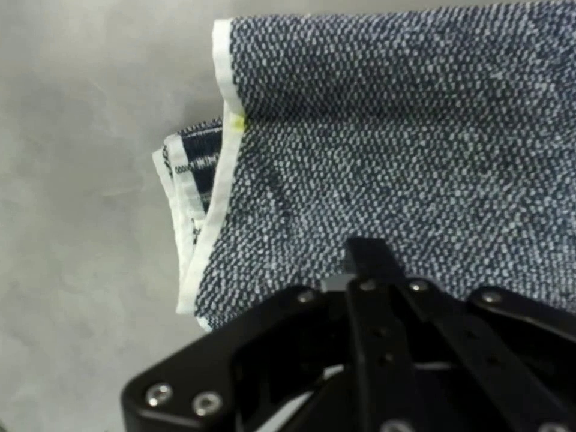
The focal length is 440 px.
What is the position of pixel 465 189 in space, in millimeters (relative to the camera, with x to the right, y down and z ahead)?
(78, -11, 193)

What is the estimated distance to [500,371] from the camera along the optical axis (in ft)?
0.279

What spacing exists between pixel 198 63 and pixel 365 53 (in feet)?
0.433

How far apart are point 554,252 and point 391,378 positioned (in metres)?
0.140

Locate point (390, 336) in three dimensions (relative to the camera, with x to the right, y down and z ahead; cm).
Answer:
(2.2, 2.7, 9.6)

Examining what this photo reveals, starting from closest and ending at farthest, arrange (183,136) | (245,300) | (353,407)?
(353,407) < (245,300) < (183,136)

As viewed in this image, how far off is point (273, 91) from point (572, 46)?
124mm

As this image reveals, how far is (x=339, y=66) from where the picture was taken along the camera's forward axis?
0.616 feet

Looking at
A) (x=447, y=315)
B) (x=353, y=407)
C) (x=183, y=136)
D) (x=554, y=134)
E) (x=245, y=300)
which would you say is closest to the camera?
(x=353, y=407)

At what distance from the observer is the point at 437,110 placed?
0.621 ft

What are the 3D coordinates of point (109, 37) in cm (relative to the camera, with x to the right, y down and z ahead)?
(-11.8, -11.8, 29.1)

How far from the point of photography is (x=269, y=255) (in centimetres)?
21.4

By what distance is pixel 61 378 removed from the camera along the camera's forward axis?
355 millimetres

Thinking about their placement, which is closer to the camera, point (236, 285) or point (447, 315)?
point (447, 315)

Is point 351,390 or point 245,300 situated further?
point 245,300

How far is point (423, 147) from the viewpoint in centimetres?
19.6

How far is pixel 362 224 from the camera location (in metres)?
0.200

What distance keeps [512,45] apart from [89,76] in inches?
10.13

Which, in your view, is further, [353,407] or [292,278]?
[292,278]

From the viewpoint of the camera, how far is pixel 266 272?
0.214 metres

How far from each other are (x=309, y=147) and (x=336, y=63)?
0.040 m

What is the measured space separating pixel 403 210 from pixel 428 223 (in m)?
0.012

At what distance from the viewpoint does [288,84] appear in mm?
195
